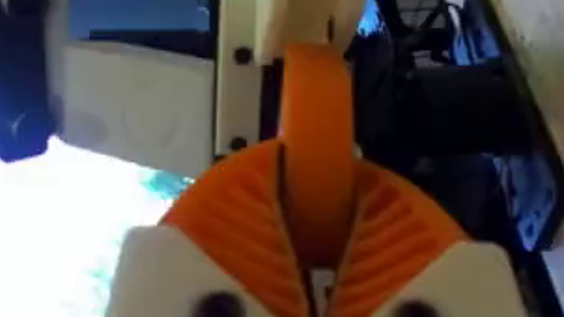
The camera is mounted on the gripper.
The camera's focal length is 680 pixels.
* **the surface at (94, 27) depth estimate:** 3.32 m
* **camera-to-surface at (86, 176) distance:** 2.77 m
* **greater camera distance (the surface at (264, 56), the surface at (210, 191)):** the surface at (264, 56)
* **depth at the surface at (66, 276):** 2.53 m
